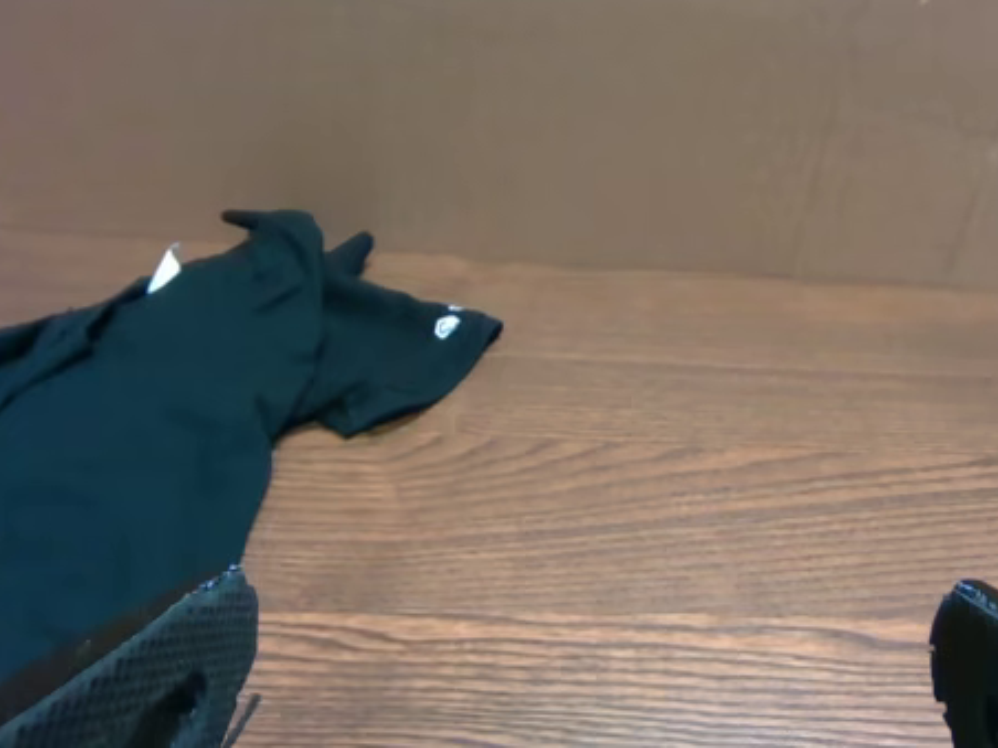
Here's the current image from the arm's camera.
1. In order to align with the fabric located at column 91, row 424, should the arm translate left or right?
left
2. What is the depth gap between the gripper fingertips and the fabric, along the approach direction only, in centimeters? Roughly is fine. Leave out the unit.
20
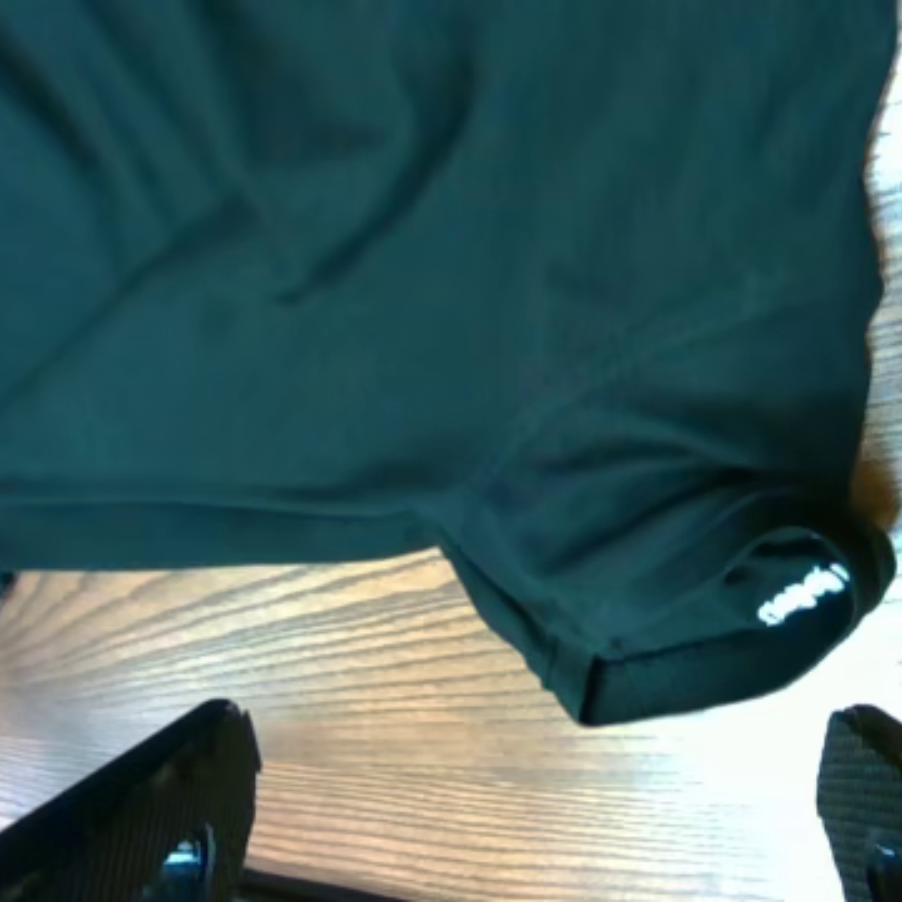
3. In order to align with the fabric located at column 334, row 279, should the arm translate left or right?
left
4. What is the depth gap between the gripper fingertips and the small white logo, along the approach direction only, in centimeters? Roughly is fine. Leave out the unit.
12
